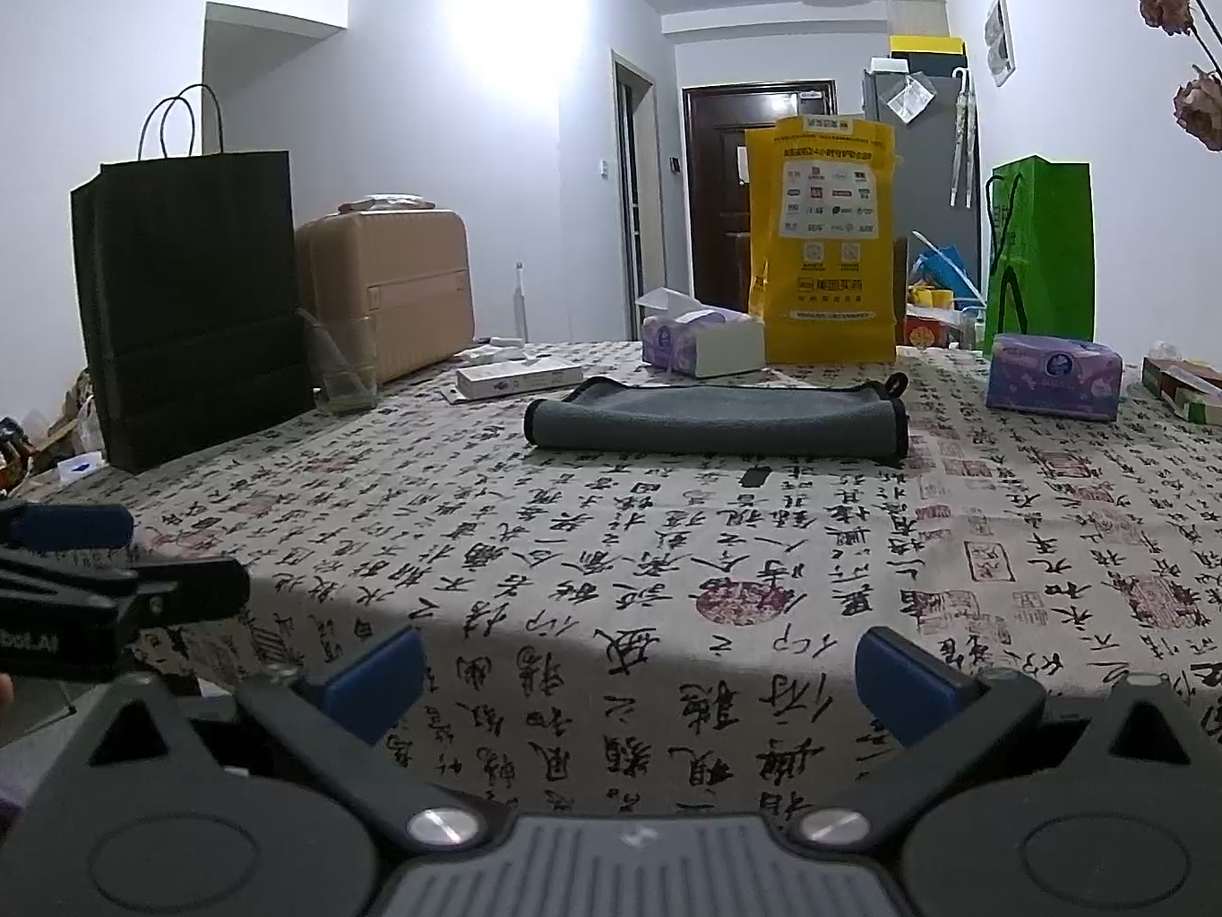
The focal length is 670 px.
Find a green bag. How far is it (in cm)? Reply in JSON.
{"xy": [1041, 206], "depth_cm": 62.8}
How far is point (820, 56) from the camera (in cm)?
417.5
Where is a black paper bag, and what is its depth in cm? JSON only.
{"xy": [185, 266], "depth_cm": 55.1}
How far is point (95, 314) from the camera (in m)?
0.49
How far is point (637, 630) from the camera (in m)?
0.28
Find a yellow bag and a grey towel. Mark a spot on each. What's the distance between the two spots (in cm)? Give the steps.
Yellow bag: pixel (821, 234), depth: about 73.5 cm
Grey towel: pixel (603, 416), depth: about 51.4 cm
Gap across the image: about 34.0 cm
Depth gap = 73.5 - 51.4 = 22.1 cm
Total distance = sqrt(gap across the image^2 + depth gap^2) = sqrt(34.0^2 + 22.1^2) = 40.6 cm
